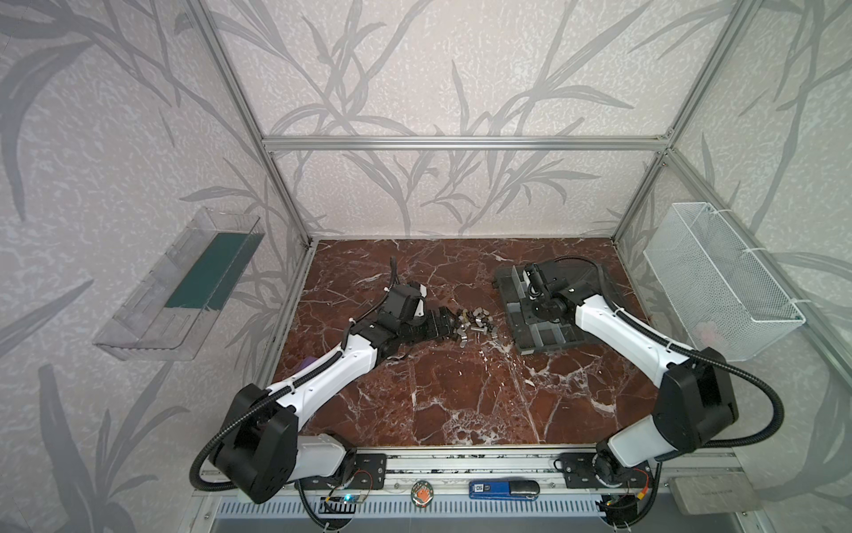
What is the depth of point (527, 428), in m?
0.817
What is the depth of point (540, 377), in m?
0.902
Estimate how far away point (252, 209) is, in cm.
96.0
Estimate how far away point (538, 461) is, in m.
0.784
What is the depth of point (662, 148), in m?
0.975
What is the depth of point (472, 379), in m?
0.900
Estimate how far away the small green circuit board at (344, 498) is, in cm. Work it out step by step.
True span ≈ 10.5 cm
Edges: (319, 498), (368, 498)
Span in pixels = 368 − 319 = 49 px
Focal length ≈ 330 px
Depth = focal length × true span ÷ span in pixels = 330 × 10.5 ÷ 49 = 70.7 cm
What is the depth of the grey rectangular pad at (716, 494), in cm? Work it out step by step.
True span ≈ 17.6 cm
Edges: (675, 496), (756, 492)
Span in pixels = √((756 − 675)² + (496 − 492)²) = 81 px
Depth = focal length × true span ÷ span in pixels = 330 × 17.6 ÷ 81 = 71.7 cm
